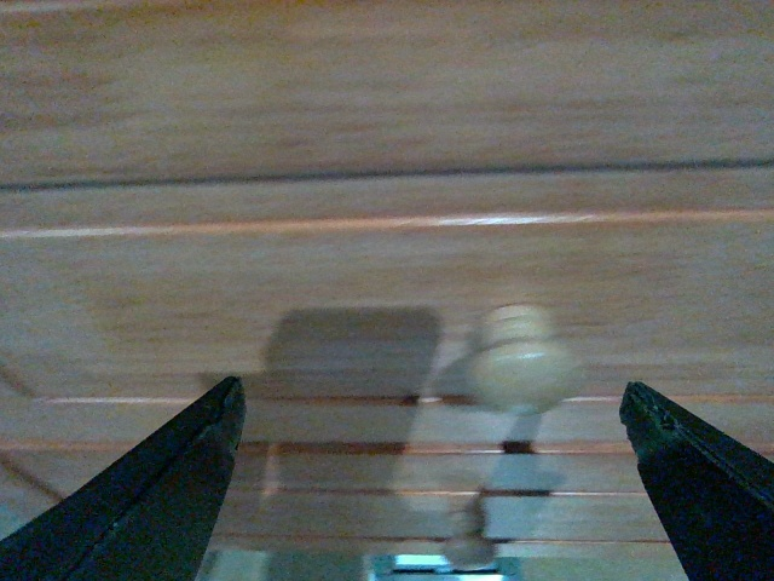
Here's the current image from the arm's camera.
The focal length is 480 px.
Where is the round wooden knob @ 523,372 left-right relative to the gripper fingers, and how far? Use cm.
Right 2 cm.
